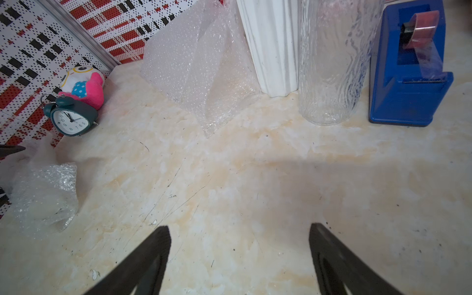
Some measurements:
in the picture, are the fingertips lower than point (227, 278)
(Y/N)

N

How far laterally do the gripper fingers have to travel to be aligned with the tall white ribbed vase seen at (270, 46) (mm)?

45 millimetres right

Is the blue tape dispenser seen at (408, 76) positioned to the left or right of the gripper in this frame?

right

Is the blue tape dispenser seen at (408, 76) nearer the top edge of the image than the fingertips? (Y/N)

Y

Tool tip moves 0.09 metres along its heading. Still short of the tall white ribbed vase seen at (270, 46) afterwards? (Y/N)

Y

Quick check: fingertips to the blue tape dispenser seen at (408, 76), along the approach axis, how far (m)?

approx. 0.130 metres

